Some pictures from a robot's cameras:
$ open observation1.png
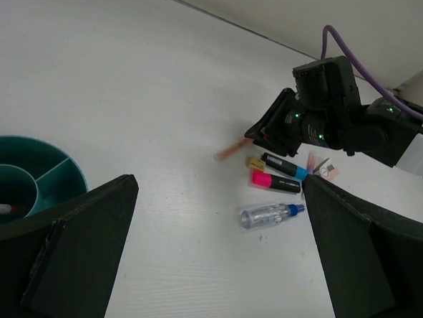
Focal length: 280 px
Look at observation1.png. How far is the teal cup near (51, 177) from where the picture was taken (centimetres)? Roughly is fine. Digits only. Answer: 31
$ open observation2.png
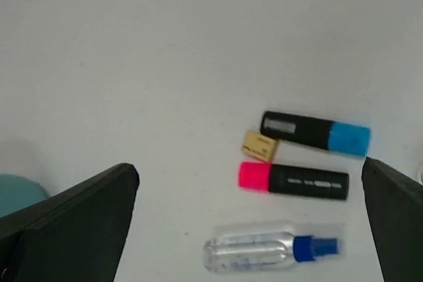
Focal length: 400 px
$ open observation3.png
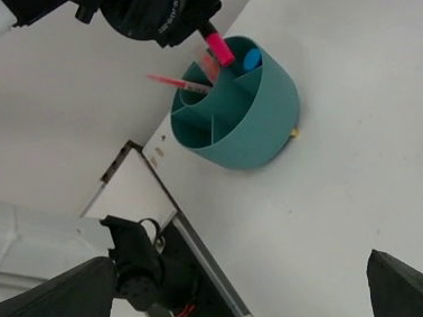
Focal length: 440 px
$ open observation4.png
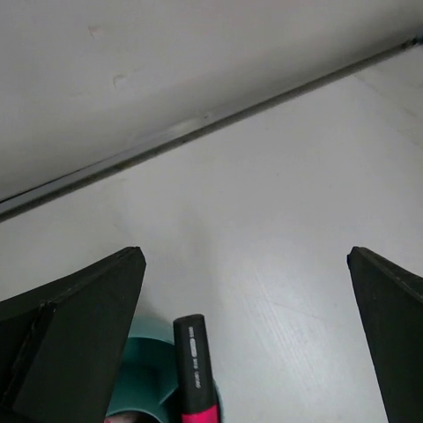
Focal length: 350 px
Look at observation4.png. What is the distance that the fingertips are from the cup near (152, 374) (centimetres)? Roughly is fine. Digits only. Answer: 21
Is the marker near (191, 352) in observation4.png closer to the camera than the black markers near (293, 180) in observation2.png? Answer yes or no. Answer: Yes.
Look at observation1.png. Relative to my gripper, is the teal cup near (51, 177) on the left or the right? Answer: left
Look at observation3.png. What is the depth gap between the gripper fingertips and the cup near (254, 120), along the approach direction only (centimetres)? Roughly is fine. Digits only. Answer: 30
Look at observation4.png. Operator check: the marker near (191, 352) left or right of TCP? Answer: left
